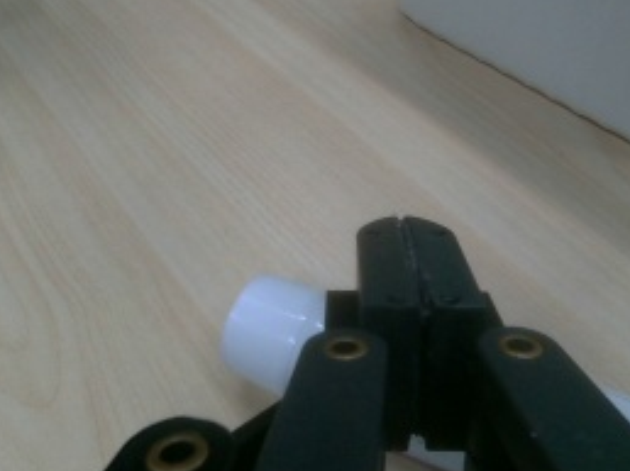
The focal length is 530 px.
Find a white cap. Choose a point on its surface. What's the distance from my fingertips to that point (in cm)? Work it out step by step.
Where the fingertips would meet: pixel (392, 255), depth ~ 11.2 cm
White cap: pixel (277, 313), depth ~ 12.7 cm
Ahead = object depth - fingertip depth = 12.7 - 11.2 = 1.5 cm
Right of the fingertips ~ -2.6 cm
Down from the fingertips ~ 1.5 cm
Total distance = sqrt(ahead**2 + right**2 + down**2) = sqrt(1.5**2 + (-2.6)**2 + 1.5**2) = 3.4 cm
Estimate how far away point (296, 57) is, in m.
0.223
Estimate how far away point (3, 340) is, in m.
0.161
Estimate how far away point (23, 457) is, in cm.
14.2
